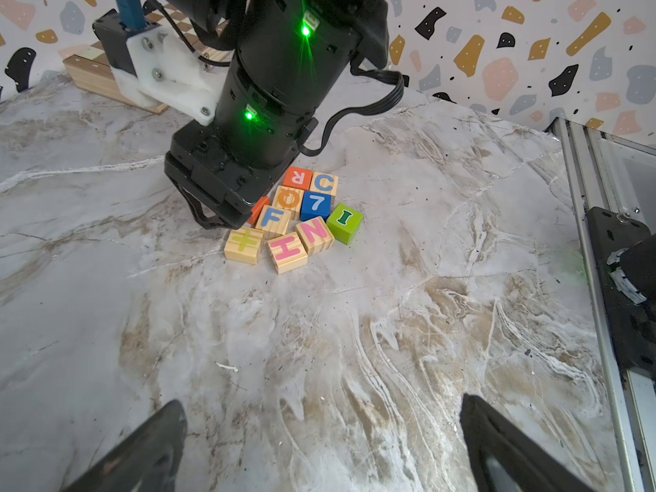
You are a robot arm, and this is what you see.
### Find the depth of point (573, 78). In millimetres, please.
459 mm

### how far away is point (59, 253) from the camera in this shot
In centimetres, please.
24 cm

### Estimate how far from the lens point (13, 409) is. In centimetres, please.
18 cm

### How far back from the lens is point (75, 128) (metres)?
0.33 m

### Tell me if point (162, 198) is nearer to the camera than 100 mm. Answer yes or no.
no

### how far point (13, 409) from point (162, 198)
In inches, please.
7 in

